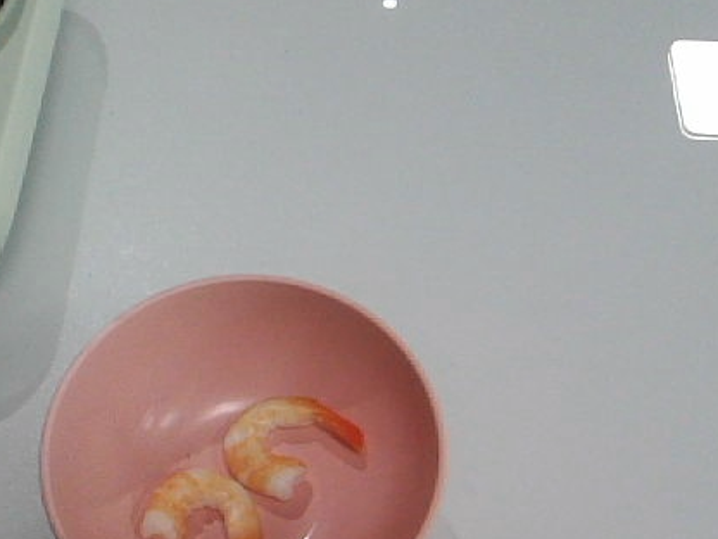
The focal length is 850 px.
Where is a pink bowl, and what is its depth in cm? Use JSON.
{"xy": [144, 410], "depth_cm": 33.4}
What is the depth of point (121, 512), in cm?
32.0
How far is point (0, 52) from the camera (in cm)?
38.5
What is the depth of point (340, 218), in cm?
41.2
